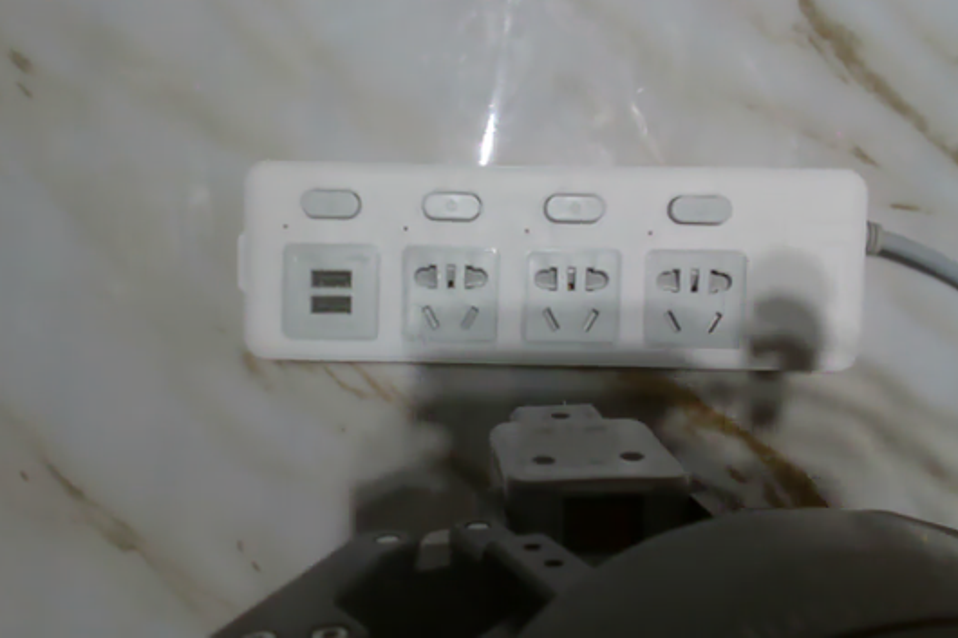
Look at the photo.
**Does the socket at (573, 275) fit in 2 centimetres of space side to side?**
no

